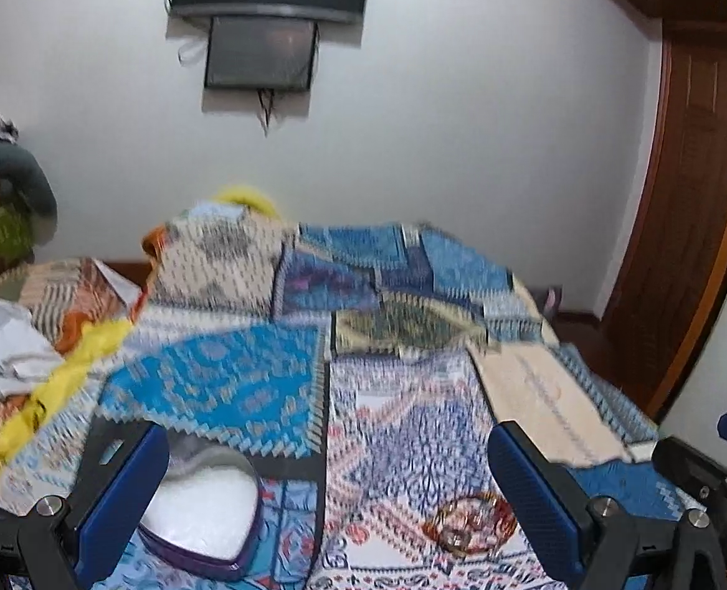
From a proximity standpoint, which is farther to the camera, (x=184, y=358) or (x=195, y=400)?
(x=184, y=358)

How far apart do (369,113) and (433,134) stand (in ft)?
0.934

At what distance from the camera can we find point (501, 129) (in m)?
1.533

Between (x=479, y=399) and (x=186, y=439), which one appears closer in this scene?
(x=186, y=439)

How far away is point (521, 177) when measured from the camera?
1659 millimetres

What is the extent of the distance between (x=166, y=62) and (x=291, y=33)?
1.637 feet

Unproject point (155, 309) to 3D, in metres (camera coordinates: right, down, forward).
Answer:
(-0.350, 0.021, 0.580)

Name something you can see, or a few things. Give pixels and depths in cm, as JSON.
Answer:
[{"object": "jewelry", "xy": [470, 523], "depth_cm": 22.5}, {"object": "heart-shaped purple box", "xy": [202, 513], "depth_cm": 21.3}]

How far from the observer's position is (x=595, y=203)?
5.897ft

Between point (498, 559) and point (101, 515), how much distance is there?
0.760ft

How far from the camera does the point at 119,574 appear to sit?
0.550ft

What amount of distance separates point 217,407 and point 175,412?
4.2 cm

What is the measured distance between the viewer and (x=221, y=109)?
50.45 inches

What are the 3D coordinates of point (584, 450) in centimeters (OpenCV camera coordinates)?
(22.7, 15.1, 31.6)

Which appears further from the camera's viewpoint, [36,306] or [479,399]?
[36,306]

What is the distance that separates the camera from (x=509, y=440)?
0.099 metres

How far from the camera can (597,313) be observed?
211.7 centimetres

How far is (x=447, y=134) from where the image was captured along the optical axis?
59.39 inches
